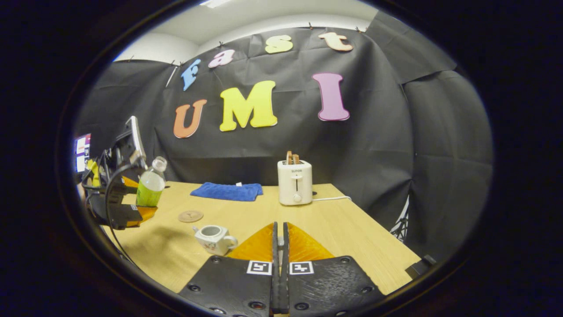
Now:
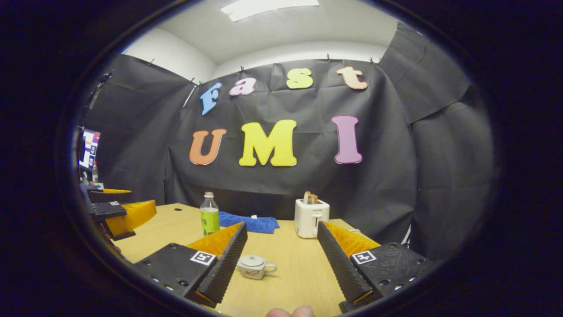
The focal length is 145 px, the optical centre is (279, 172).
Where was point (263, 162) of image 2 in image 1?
[243, 124]
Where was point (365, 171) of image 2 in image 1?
[354, 130]
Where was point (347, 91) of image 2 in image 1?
[330, 52]
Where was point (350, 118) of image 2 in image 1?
[333, 75]
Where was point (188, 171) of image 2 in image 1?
[174, 146]
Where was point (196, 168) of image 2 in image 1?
[181, 141]
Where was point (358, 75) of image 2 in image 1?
[342, 39]
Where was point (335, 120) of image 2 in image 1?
[316, 77]
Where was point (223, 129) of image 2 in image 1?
[203, 100]
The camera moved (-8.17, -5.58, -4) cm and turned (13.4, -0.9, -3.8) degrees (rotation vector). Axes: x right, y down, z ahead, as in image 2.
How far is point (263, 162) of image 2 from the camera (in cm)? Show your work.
In image 1: (243, 124)
Lens distortion: too large to triangulate
Estimated depth ≈ 87.8 cm
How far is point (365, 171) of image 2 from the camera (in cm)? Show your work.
In image 1: (354, 130)
Lens distortion: too large to triangulate
Estimated depth ≈ 70.6 cm
